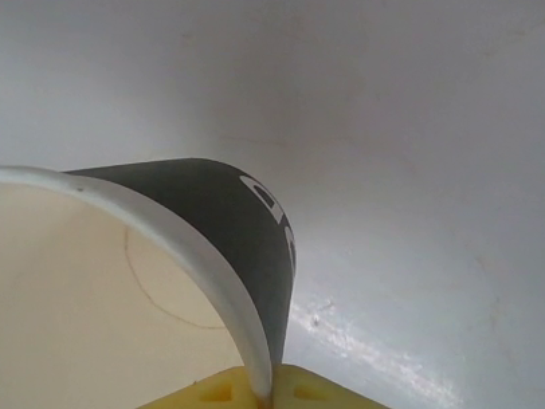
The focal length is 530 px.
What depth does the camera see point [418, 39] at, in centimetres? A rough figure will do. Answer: 20 centimetres
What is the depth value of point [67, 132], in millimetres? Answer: 243 millimetres
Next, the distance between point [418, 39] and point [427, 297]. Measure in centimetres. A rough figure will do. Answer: 10 centimetres
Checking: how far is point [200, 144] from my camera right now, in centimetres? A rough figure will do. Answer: 23 centimetres
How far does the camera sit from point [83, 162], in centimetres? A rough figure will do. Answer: 24 centimetres
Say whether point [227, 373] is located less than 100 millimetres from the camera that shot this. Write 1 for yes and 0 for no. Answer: 1
